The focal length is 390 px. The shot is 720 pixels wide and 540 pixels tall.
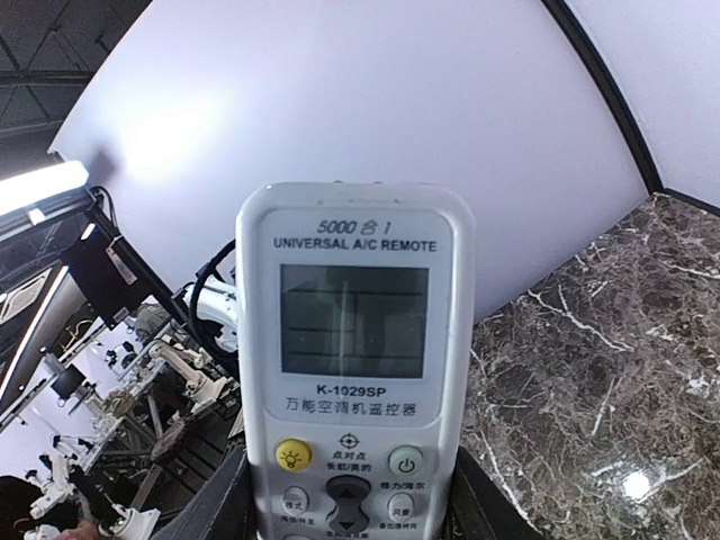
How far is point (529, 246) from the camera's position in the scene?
0.699 m

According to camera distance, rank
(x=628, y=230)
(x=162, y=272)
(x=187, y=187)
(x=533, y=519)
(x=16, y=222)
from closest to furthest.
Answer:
(x=533, y=519), (x=16, y=222), (x=628, y=230), (x=187, y=187), (x=162, y=272)

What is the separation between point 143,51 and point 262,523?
32.97 inches

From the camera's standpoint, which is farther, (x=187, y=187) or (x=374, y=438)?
(x=187, y=187)

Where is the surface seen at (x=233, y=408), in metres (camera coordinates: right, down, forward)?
(-0.430, 0.512, 1.327)

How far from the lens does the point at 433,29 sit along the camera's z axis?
57.9 cm

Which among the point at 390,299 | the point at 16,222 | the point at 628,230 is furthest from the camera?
the point at 628,230

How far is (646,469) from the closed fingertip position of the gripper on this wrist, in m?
0.398

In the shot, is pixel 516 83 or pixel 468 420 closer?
pixel 468 420

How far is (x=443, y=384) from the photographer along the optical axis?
0.075m

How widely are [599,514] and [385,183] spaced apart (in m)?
0.428

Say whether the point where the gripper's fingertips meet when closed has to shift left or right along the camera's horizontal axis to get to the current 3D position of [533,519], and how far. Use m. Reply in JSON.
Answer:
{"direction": "right", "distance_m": 0.208}

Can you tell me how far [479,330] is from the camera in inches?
28.06

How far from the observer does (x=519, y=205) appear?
67.8 cm

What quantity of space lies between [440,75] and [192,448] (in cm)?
219.0

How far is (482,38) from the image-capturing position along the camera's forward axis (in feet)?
1.892

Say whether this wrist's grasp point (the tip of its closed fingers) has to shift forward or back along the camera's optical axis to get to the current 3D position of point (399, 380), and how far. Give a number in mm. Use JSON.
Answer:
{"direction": "back", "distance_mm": 19}

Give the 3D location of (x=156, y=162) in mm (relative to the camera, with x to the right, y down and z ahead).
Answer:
(-396, -223, 706)

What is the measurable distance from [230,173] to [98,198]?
34.1 cm

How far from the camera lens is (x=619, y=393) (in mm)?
385

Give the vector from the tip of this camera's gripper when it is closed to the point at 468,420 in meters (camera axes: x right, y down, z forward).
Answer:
(0.184, 0.178, 0.453)

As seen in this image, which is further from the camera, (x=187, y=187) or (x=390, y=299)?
(x=187, y=187)

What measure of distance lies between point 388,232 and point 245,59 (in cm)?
69.5

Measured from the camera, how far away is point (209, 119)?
66.6 centimetres

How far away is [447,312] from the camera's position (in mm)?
73

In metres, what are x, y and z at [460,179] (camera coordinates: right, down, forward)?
(0.204, -0.167, 0.673)
